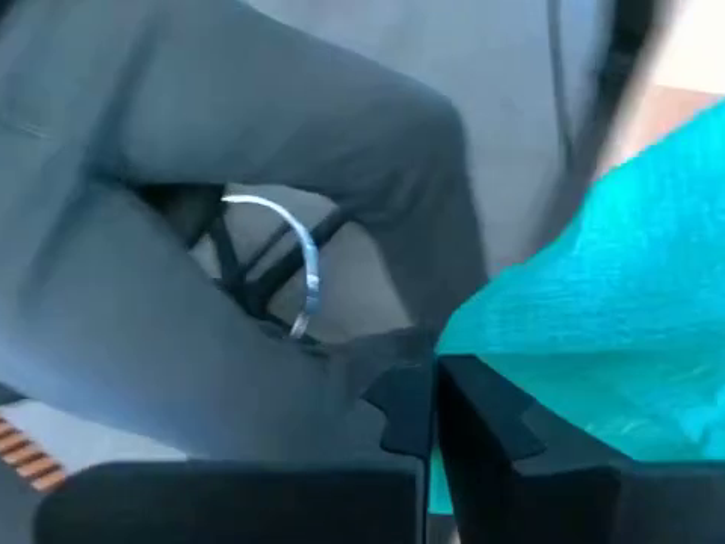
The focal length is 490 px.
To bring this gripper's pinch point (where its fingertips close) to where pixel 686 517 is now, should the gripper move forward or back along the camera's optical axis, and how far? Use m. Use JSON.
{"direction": "back", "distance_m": 0.073}

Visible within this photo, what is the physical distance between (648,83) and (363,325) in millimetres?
825

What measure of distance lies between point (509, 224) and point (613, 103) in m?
0.793

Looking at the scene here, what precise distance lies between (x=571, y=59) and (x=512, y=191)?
1.185 feet

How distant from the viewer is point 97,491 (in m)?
0.037

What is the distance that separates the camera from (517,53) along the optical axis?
1163 mm

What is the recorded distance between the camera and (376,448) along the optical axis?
61 millimetres

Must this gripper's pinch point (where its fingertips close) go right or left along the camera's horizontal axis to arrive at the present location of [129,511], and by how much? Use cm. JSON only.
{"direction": "left", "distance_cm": 3.3}

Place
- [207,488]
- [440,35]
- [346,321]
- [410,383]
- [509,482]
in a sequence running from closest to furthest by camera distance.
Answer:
[207,488] → [509,482] → [410,383] → [346,321] → [440,35]

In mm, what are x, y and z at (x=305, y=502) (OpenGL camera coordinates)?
(-4, -17, -36)

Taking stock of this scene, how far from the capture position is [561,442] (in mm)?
61

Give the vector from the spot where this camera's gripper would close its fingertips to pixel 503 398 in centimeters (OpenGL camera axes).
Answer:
(0.6, 0.0, 3.4)

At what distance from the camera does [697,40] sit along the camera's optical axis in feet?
0.765

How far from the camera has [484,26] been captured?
1.231 m

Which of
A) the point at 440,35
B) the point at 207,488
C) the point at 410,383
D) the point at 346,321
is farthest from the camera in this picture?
the point at 440,35

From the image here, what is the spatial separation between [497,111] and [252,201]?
60.3cm

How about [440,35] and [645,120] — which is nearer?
[645,120]

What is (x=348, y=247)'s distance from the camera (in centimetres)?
110.4

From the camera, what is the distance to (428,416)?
0.070 metres

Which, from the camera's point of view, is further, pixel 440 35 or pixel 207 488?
pixel 440 35

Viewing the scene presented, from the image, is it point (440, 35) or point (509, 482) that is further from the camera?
point (440, 35)

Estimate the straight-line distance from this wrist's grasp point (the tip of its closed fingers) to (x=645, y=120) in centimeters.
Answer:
19.3

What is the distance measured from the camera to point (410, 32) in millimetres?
1313

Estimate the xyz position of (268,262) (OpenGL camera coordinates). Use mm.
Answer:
(-202, 21, -1071)

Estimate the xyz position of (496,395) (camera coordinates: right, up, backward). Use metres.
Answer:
(0.021, -0.019, -0.075)

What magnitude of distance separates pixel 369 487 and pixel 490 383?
4.9cm

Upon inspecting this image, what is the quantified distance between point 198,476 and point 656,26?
29.1cm
